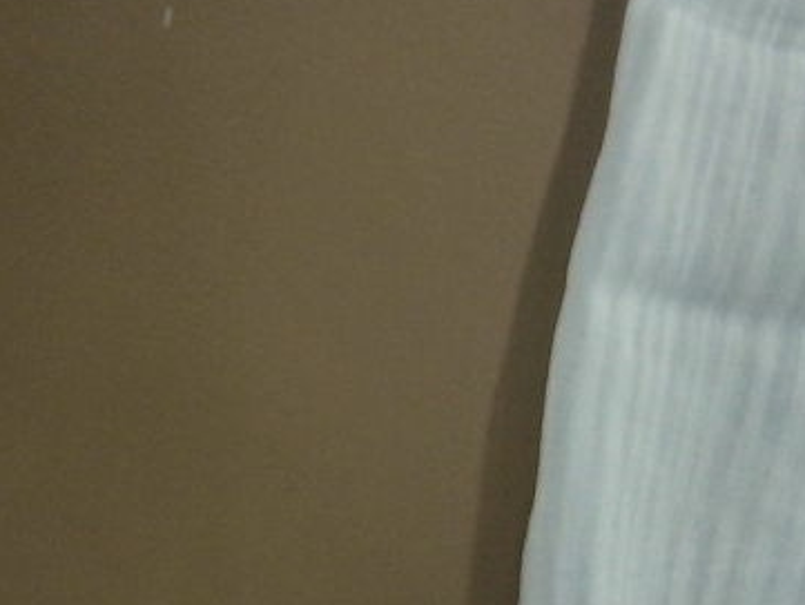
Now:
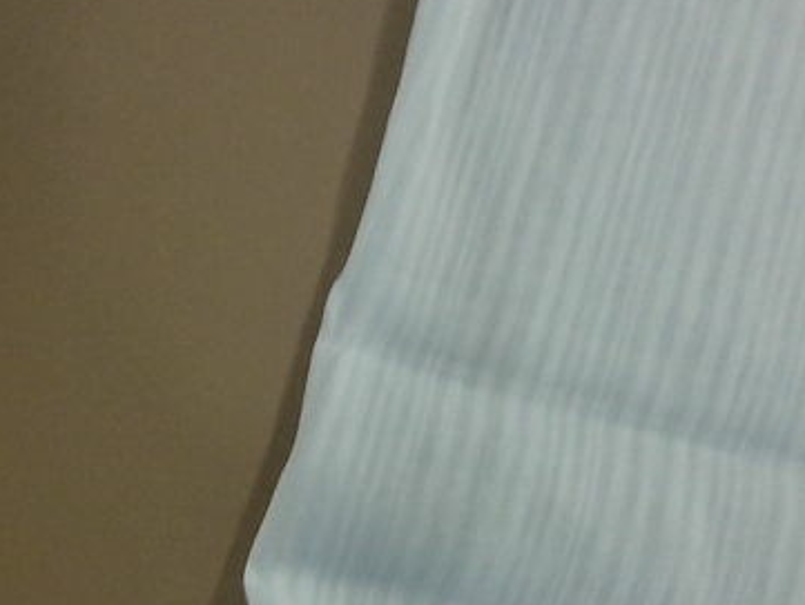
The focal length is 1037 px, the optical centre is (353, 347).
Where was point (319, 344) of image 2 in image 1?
[636, 1]
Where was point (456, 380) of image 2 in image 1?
[799, 48]
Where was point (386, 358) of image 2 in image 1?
[714, 21]
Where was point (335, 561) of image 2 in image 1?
[663, 270]
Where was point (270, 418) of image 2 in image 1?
[566, 105]
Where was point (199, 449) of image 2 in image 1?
[479, 146]
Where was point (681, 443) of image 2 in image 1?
out of view
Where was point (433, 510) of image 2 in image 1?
[783, 206]
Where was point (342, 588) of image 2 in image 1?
[672, 303]
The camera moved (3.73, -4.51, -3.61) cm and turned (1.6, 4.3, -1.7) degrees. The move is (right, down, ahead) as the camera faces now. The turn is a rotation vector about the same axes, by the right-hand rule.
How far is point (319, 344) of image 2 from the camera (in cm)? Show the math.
Match in image 1: (636, 1)
Lens distortion: small
Corrected for the turn = (636, 1) rotated by (-1.6, -4.3, 1.7) degrees = (561, 46)
Disparity in y = 46 - 344 = -298 px
Pixels from centre = 46 - 347 = -301 px
Depth = (focal length · move down - pixels from centre · move ahead) / disparity = (1037 · (-4.51) - (-301) · (-3.61)) / (-298) = (-4676.87 - 1086.61) / (-298) = -5763.48 / (-298) = 19.3 cm
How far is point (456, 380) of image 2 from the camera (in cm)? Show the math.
Match in image 1: (799, 48)
Lens distortion: small
Corrected for the turn = (799, 48) rotated by (-1.6, -4.3, 1.7) degrees = (714, 99)
Disparity in y = 99 - 380 = -281 px
Pixels from centre = 99 - 347 = -248 px
Depth = (focal length · move down - pixels from centre · move ahead) / disparity = (1037 · (-4.51) - (-248) · (-3.61)) / (-281) = (-4676.87 - 895.28) / (-281) = -5572.15 / (-281) = 19.8 cm
